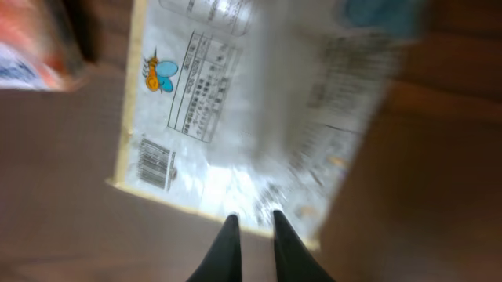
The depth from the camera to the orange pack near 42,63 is 10.6 centimeters.
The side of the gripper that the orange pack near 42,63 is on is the left.
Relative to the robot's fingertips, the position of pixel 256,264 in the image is lower.
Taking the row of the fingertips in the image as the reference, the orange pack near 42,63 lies above it.
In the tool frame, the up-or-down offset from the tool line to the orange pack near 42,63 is 5.6 centimeters up.
